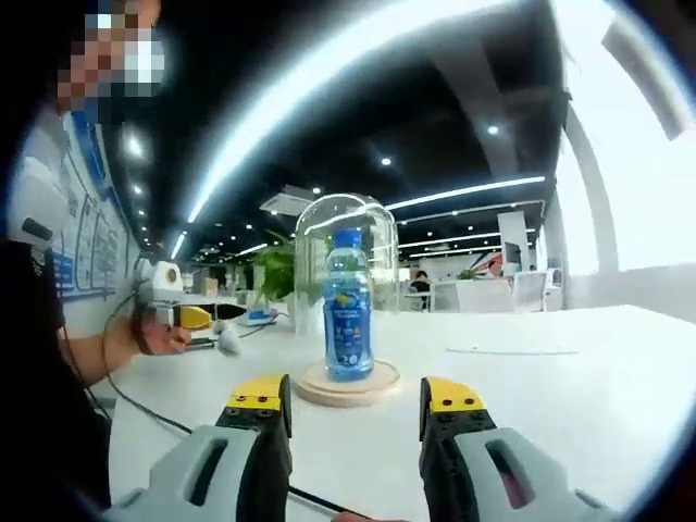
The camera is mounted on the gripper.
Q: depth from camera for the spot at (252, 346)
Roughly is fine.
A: That's 50 cm.
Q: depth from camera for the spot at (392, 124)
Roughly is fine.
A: That's 239 cm.
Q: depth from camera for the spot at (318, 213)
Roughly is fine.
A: That's 31 cm.
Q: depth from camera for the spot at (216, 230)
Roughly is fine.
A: That's 504 cm.
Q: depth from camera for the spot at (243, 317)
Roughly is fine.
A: That's 78 cm.
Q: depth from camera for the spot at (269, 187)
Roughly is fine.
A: That's 370 cm.
